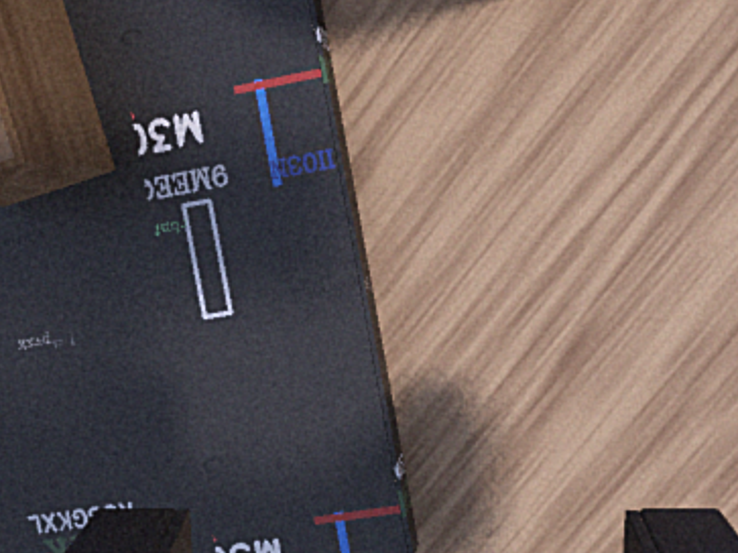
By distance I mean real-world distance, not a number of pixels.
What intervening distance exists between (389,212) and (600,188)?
0.150ft

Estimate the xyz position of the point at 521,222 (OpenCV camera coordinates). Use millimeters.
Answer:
(33, -12, 226)

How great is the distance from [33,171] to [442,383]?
9.6 cm

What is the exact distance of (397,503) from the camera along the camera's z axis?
224 millimetres

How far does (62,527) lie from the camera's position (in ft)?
0.775

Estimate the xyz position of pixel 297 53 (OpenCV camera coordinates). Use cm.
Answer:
(-1.5, -4.7, 22.1)

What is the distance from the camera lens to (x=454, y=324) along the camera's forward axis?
0.754 ft

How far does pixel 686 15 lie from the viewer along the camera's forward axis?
0.218 m

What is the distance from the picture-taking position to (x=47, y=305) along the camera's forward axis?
23.3 centimetres

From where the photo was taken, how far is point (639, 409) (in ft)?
0.737

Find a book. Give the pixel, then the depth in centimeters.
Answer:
[86,293], 23.2 centimeters

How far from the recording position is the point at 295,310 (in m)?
0.225

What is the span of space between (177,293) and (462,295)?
0.062 m

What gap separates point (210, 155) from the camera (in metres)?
0.225
